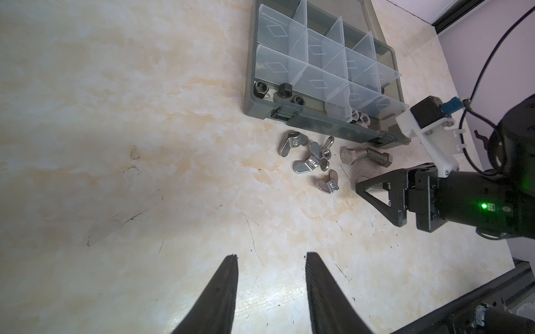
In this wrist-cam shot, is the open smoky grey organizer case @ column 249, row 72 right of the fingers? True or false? false
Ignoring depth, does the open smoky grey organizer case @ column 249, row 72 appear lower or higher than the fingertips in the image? higher
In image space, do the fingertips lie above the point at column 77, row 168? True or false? false
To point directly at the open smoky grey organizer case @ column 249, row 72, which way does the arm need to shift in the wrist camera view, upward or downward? up
